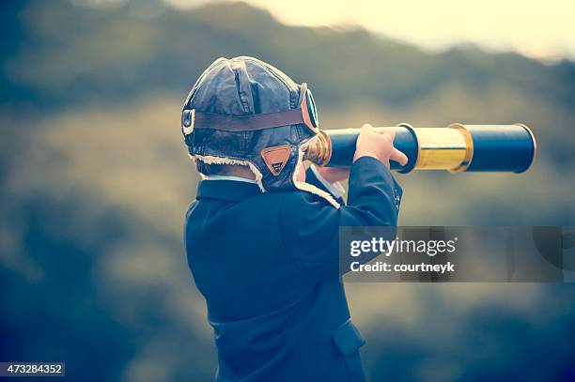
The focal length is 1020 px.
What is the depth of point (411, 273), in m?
1.934
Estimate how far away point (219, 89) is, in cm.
156.9
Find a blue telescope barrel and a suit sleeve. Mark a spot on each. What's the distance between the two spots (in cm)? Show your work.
Blue telescope barrel: pixel (439, 147), depth ≈ 178.9 cm
Suit sleeve: pixel (327, 220), depth ≈ 153.9 cm
Gap across the image ≈ 23.9 cm
Depth gap = 178.9 - 153.9 = 25.0 cm
Distance = √(gap across the image² + depth gap²) = √(23.9² + 25.0²) = 34.6 cm
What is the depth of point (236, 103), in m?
1.557
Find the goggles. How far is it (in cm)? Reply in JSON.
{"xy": [255, 119], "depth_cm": 155.8}
